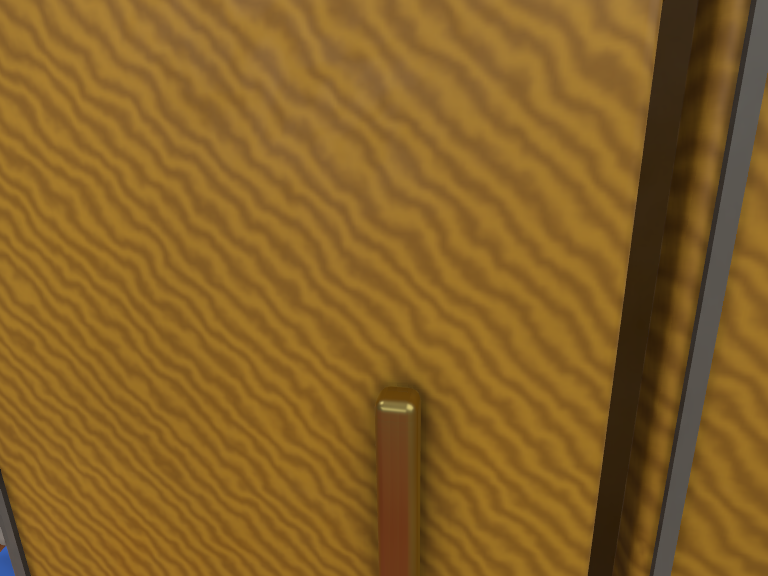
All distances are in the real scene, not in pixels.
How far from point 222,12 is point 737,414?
1.330 feet

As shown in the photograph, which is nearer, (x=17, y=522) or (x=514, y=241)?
(x=514, y=241)

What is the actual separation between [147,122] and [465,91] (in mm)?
222

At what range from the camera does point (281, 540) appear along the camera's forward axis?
31.9cm

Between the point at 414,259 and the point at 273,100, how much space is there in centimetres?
13.9

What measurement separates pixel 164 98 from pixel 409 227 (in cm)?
19.4

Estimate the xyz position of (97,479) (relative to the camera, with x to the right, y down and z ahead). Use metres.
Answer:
(-0.278, 0.186, 0.351)

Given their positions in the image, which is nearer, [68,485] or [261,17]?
[261,17]

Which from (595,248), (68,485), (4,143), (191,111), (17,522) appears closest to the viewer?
(595,248)

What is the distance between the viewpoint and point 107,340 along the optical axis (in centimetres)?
31.1

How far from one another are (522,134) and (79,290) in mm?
362

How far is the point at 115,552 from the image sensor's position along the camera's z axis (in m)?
0.370

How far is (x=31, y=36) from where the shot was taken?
26.3 cm

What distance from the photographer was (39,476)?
36.9 centimetres

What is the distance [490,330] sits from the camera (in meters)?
0.239

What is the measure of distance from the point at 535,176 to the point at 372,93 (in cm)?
11.1

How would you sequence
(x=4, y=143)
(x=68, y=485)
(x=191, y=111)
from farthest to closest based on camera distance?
1. (x=68, y=485)
2. (x=4, y=143)
3. (x=191, y=111)

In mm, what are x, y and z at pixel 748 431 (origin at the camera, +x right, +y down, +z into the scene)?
(221, 87, 220)

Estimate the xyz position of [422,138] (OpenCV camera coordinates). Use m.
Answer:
(0.024, -0.092, 0.222)

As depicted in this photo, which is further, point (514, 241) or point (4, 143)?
point (4, 143)

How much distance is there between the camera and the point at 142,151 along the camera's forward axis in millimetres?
264

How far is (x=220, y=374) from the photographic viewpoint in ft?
0.963

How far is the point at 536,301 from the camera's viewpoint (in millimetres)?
229
